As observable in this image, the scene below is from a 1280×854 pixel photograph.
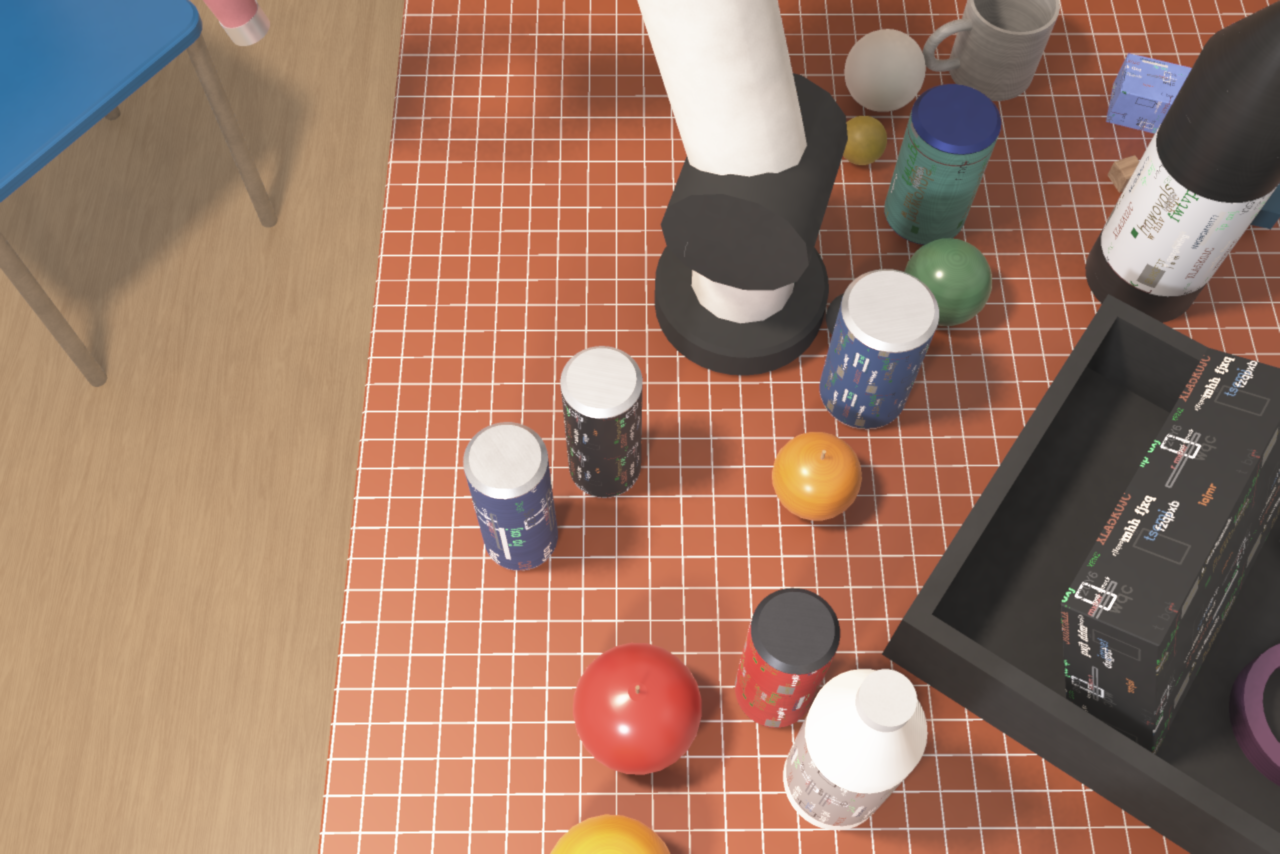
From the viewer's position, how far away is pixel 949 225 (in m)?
1.011

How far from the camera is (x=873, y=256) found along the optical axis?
103.1 centimetres

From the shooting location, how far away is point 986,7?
1102 millimetres

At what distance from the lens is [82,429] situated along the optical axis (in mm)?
1969

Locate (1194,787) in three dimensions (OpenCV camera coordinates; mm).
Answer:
(332, 216, 768)

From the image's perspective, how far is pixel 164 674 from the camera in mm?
1795

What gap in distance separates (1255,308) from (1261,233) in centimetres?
7.5

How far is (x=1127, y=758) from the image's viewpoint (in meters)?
0.776

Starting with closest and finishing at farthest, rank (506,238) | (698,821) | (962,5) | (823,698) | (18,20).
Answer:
(823,698)
(698,821)
(506,238)
(962,5)
(18,20)

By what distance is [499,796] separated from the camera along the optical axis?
836mm

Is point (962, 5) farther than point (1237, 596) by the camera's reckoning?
Yes

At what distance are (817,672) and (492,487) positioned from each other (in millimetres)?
225

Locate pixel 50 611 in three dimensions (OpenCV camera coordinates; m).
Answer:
(-0.844, 0.264, 1.836)

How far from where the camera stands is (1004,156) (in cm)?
107.8

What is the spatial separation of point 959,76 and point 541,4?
37.5cm

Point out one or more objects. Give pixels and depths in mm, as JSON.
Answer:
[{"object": "cube", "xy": [1123, 172], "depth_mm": 1047}, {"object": "bottle", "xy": [854, 747], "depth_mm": 690}]

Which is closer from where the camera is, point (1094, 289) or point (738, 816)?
point (738, 816)

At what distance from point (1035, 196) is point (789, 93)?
0.362m
